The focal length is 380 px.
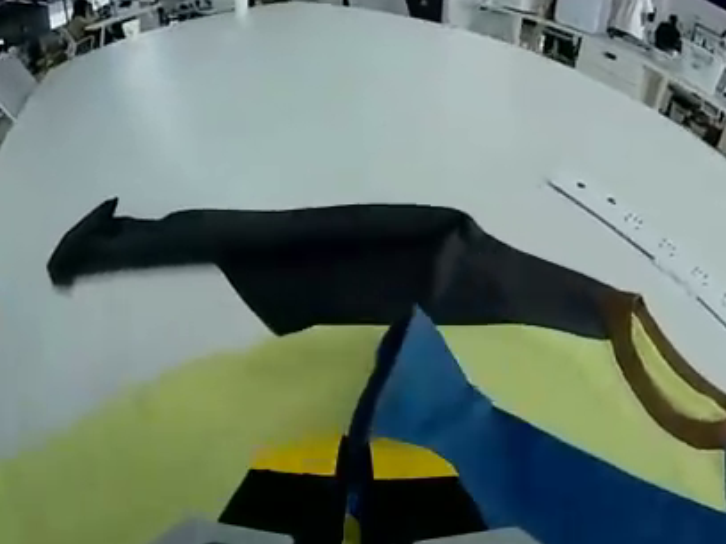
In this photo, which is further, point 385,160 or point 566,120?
point 566,120

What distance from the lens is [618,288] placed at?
8.90 inches

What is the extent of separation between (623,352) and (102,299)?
12.93 inches

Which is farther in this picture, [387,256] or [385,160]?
[385,160]

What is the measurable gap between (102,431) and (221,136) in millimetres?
306

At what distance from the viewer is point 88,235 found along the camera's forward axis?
8.91 inches

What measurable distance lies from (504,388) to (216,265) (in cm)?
18.3

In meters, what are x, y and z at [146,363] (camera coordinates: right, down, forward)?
(-0.115, 0.050, 0.173)

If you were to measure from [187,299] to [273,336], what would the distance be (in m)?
0.061

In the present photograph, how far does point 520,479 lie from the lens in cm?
13.7

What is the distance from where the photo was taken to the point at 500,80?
0.537 metres

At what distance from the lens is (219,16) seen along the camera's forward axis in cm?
111.8

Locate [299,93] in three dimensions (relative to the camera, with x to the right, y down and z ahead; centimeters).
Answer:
(-8.0, -23.1, 44.0)

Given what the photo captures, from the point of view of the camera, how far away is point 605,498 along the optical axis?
0.406ft

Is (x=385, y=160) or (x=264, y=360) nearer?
(x=264, y=360)

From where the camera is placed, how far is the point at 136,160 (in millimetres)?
320

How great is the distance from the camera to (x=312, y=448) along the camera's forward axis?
0.093m

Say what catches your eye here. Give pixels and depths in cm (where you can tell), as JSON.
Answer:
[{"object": "long dark grey sleeve", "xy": [298, 258], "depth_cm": 23.0}, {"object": "white power strip", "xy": [671, 260], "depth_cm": 24.8}, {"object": "brown collar", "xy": [673, 381]}, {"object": "yellow-green template cloth", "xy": [120, 464], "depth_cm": 13.2}]
